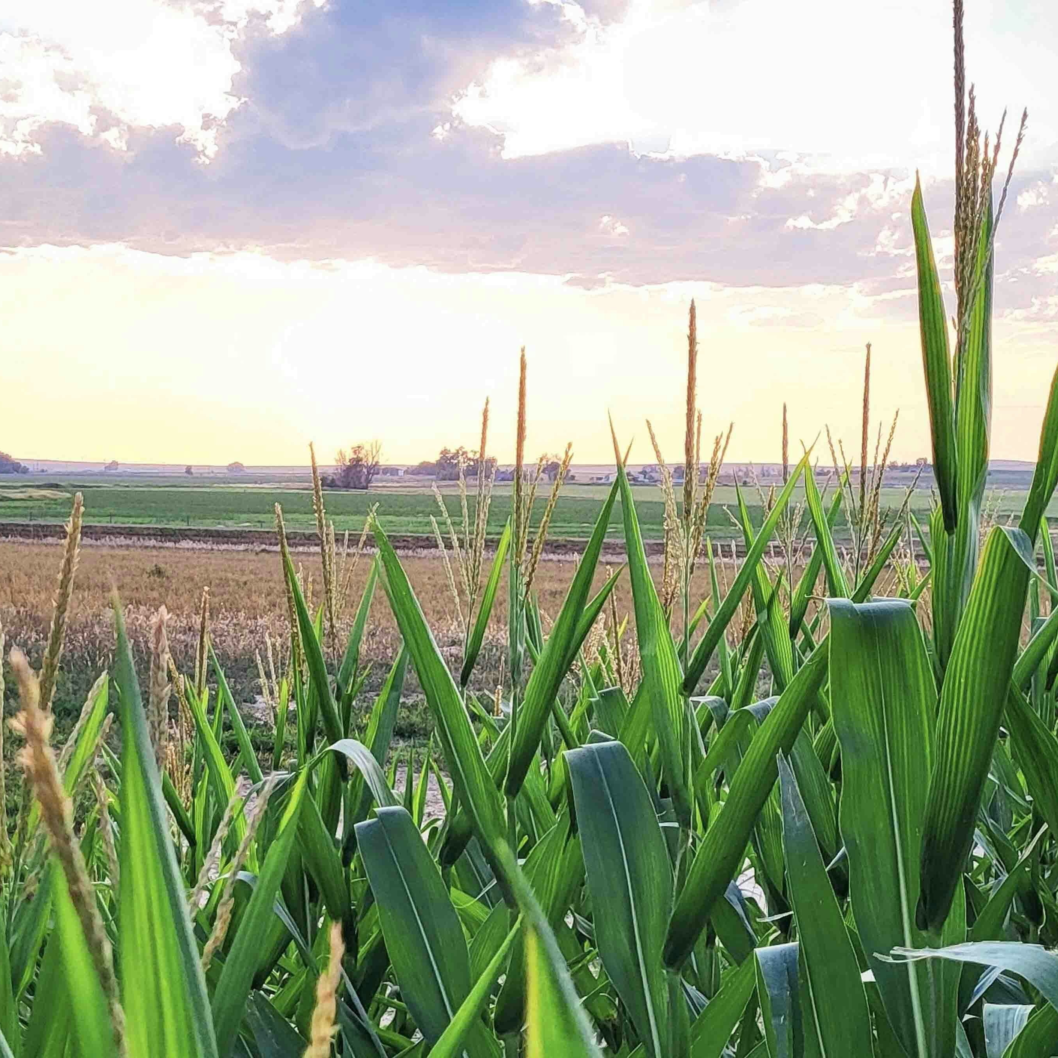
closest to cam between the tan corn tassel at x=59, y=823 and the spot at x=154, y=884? the tan corn tassel at x=59, y=823
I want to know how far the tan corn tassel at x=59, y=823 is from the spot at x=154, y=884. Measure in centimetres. about 22.5 centimetres
